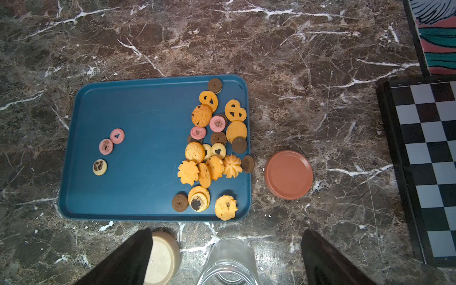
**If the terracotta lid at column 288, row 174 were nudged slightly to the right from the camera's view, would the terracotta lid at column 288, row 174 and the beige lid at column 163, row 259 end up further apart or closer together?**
further apart

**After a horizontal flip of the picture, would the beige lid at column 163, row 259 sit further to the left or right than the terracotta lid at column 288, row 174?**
right

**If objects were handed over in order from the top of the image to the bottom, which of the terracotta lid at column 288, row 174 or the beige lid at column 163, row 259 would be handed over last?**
the beige lid

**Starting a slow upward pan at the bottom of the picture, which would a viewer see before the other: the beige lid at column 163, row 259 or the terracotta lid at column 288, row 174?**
the beige lid

